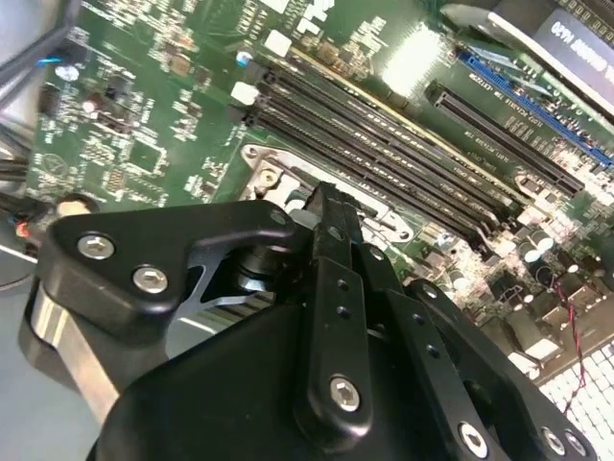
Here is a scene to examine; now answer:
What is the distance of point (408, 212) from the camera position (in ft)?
0.668

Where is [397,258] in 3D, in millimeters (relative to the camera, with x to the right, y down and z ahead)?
(53, 17, 220)

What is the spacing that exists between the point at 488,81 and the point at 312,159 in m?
0.086

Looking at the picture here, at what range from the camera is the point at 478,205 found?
199mm

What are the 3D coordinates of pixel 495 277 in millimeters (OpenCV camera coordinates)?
(114, 29, 227)

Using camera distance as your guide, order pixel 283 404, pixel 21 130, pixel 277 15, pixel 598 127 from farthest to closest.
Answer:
pixel 21 130 → pixel 277 15 → pixel 598 127 → pixel 283 404

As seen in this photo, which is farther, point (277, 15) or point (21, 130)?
point (21, 130)

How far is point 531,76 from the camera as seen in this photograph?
0.103 meters

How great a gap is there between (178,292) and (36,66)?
5.03 inches

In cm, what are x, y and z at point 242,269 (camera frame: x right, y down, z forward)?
(-1.8, 1.1, 10.6)

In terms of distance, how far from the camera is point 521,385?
8.9cm

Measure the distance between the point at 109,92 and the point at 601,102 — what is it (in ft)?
0.586

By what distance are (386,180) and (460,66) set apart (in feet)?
0.197

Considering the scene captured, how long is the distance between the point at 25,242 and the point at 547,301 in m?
0.308

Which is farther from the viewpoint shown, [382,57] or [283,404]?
[382,57]

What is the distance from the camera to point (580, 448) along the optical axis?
78mm

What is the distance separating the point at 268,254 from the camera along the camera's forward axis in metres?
0.107

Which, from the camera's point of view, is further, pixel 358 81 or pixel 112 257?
pixel 358 81

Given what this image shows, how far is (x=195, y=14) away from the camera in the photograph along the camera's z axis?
0.507 ft

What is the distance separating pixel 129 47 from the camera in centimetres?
16.2

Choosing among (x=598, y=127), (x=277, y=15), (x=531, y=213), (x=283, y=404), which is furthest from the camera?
(x=531, y=213)

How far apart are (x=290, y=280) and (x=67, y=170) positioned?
0.497 feet

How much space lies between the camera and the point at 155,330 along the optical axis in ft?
0.226
